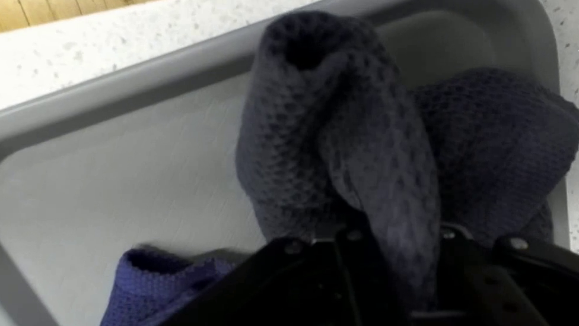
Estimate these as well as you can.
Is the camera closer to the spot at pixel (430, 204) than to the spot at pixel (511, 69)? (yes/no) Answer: yes
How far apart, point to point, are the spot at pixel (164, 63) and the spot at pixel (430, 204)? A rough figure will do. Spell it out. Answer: twelve centimetres
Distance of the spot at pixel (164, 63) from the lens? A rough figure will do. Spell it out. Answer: eighteen centimetres
